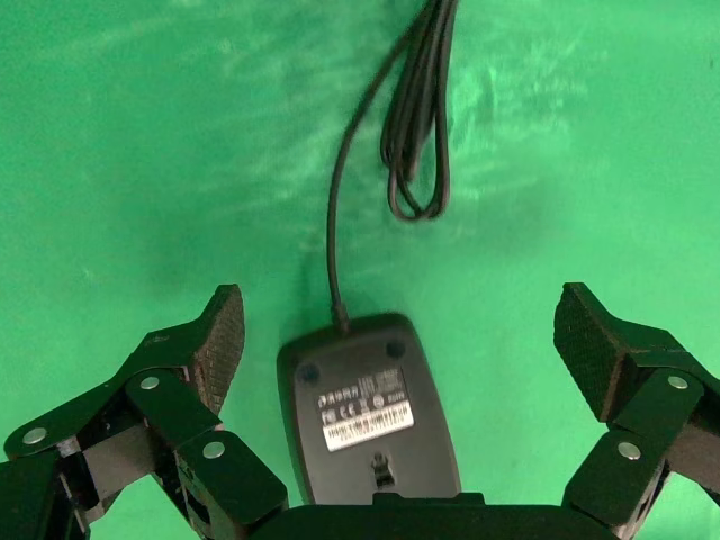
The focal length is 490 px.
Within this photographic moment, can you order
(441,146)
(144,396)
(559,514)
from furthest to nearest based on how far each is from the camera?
(441,146), (144,396), (559,514)

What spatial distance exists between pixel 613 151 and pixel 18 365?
0.228 metres

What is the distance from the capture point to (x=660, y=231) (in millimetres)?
202

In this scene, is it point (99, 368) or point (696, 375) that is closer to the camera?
point (696, 375)

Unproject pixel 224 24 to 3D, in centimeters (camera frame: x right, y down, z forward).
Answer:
(-4.2, -7.6, 15.3)

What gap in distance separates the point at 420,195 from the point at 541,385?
0.326 feet

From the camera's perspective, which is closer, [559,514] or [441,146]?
[559,514]

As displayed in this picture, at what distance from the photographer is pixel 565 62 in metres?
0.178

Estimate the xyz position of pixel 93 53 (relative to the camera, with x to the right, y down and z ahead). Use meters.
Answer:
(-0.080, -0.065, 0.148)

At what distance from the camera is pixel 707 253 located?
20.9 cm

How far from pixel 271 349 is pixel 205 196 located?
0.193 ft

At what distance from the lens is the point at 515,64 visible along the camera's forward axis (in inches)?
6.86

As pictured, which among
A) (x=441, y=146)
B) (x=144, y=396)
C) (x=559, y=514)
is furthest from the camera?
(x=441, y=146)

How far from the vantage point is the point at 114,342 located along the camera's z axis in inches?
6.59

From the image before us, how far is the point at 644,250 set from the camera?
0.202 meters

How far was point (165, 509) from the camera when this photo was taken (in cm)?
18.5

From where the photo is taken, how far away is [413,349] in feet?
0.578

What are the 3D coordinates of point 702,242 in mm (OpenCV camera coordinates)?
(148, -12, 207)

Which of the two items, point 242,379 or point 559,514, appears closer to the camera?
point 559,514

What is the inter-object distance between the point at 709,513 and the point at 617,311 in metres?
0.139

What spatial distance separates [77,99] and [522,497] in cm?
23.3

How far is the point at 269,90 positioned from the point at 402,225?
6.4 centimetres

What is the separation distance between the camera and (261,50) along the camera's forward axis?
6.18 inches
